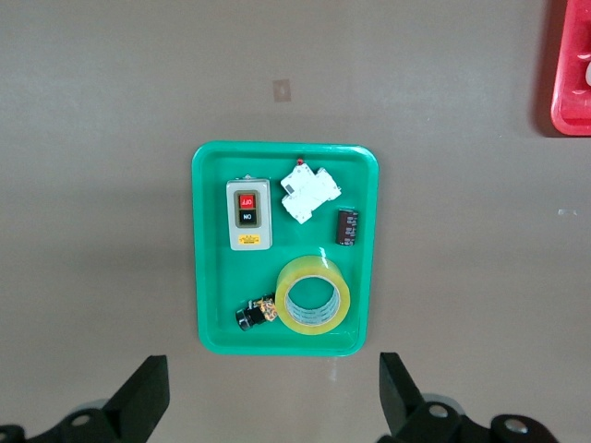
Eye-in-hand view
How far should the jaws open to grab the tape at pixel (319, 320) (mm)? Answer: 108 mm
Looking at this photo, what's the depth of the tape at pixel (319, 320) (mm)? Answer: 545 mm
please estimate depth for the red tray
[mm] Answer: 503 mm
